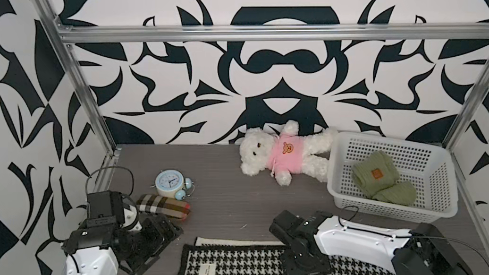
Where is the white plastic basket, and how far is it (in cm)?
(410, 179), 112.6 cm
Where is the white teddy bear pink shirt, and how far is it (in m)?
(286, 152), 1.093 m
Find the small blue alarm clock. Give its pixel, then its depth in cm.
(168, 182), 106.5 cm
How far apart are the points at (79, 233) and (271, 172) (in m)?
0.635
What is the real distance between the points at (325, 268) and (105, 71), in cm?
82.2
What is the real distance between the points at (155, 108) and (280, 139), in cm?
41.3
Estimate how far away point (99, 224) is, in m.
0.629
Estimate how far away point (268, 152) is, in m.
1.089
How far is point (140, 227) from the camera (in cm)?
74.2
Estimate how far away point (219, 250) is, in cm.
96.3
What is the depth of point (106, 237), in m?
0.563
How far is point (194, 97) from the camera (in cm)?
111.6
